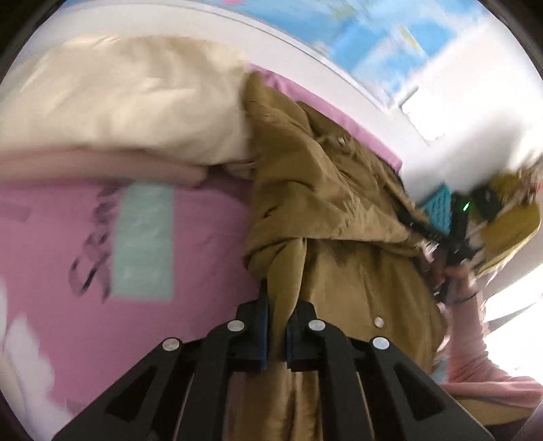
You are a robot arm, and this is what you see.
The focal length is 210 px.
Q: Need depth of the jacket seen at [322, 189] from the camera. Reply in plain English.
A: Close to 14.7 centimetres.
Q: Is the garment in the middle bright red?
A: No, it's mustard-brown.
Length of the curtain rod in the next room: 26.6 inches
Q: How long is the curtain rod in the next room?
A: The curtain rod is 26.6 inches long.
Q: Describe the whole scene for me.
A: A mustard-brown garment hangs bunched up in the middle of the view, over a pink patterned fabric surface. A cream, pillow-like item lies at the upper left, and dark gripper fingers come in from the bottom. The right side is blurry, with part of a person's arm or hand visible.
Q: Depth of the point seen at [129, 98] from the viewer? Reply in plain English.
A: The point seen at [129, 98] sits about 11.3 centimetres away.
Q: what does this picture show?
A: A gripper's dark fingers at a bunched brown garment above a pink patterned fabric surface.
